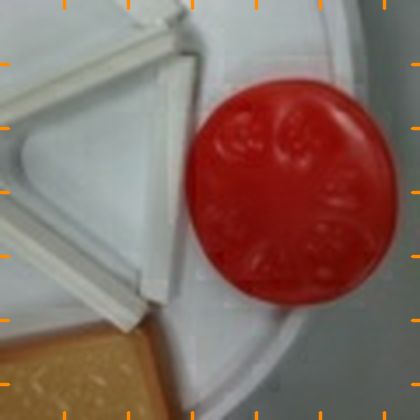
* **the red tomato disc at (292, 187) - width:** 6.3 centimeters
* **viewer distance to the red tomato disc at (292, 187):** 15.6 centimeters
